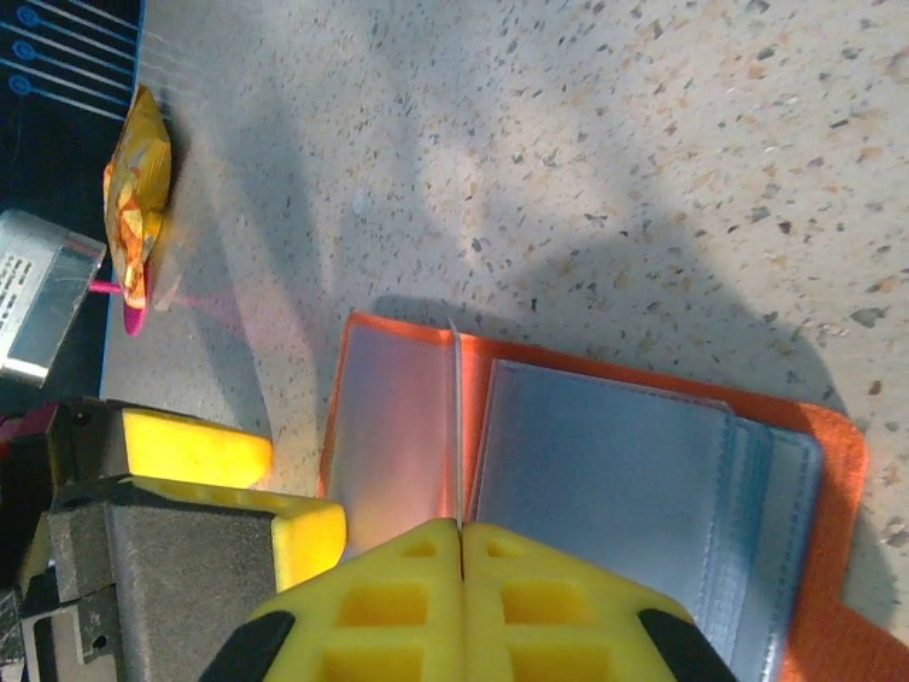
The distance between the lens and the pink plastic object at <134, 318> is 18 inches.
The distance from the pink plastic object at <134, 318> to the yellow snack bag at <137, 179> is 5 inches.
